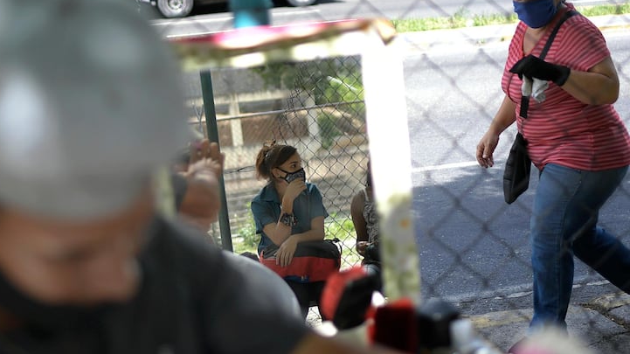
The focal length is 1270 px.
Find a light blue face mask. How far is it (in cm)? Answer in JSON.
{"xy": [536, 10], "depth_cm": 479.4}
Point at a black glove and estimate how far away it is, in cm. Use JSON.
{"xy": [541, 70], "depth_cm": 464.1}
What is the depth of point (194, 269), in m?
2.70
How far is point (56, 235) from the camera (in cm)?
241.8
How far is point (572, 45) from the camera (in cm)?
470.8
